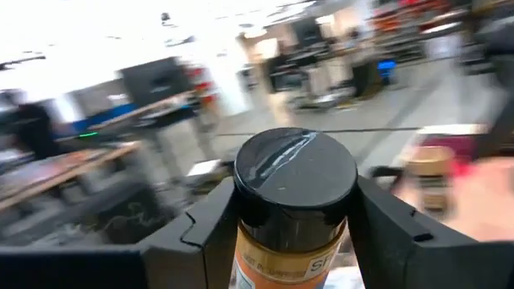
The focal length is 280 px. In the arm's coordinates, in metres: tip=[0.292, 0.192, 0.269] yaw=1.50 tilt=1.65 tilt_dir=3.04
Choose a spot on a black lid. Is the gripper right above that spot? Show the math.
Black lid: at (287, 238)
Going straight down, the gripper lands at: (289, 188)
Offset right in the image ~ -0.005 m
Offset up in the image ~ -0.023 m
Image right, in the arm's axes = (cos(yaw), sin(yaw)) = (cos(1.50), sin(1.50)) = (0.071, 0.997)
Image up, in the arm's axes = (-sin(yaw), cos(yaw)) = (-0.997, 0.071)
Move = offset right * image right + offset up * image up = -0.005 * (0.071, 0.997) + (-0.023) * (-0.997, 0.071) = (0.023, -0.007) m
New position = tip + move = (0.292, 0.192) + (0.023, -0.007) = (0.315, 0.185) m
Distance to move = sqrt(0.023**2 + (-0.007)**2) = 0.024 m
Lined up (within 0.02 m)? 0.024 >= 0.02, so no
